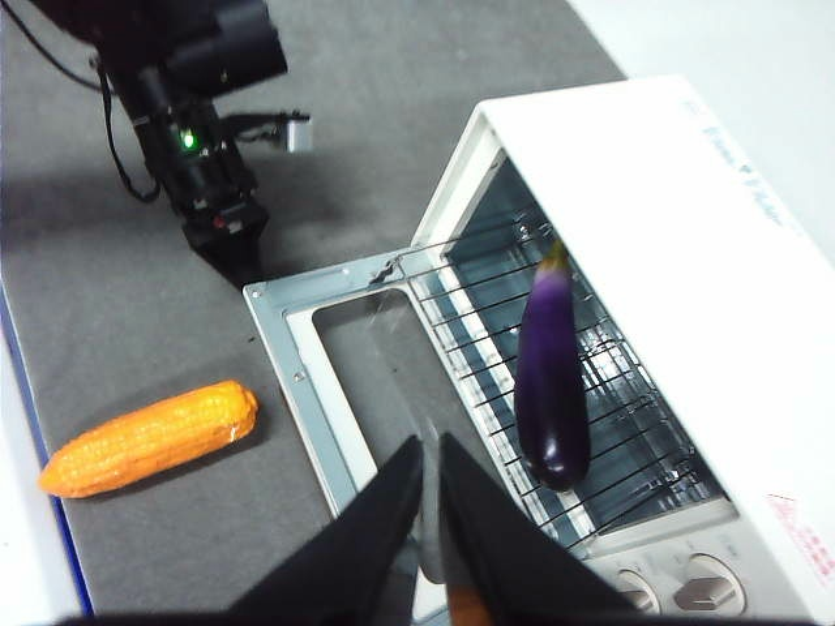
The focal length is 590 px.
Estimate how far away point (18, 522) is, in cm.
37.3
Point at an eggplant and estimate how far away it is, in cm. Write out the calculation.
Location: (548, 378)
Endpoints: (536, 266), (558, 490)
Span in the image = √((558 − 536)² + (490 − 266)²) = 225 px
Actual span ≈ 17.5 cm
Distance from the camera = focal length × actual span ÷ span in the image = 590 × 17.5 ÷ 225 = 45.9 cm
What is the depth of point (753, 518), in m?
0.303
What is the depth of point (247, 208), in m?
0.403
